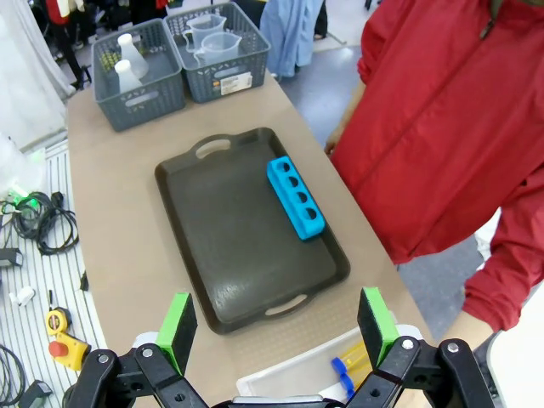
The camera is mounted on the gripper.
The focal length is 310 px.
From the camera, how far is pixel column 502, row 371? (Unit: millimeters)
In this image, the depth of pixel column 502, row 371 is roughly 500 millimetres.
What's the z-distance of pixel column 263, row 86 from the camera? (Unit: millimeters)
Pixel column 263, row 86 appears at a camera distance of 805 millimetres.
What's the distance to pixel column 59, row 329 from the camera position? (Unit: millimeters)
From the look of it, pixel column 59, row 329 is 582 millimetres from the camera.
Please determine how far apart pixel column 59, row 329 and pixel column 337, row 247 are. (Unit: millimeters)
Between pixel column 59, row 329 and pixel column 337, row 247, the distance is 677 millimetres.
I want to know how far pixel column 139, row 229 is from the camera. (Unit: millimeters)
The distance between the lens and pixel column 139, row 229 is 610 millimetres.
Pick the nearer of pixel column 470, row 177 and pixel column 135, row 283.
Of pixel column 470, row 177 and pixel column 135, row 283, the camera is closer to pixel column 470, row 177.
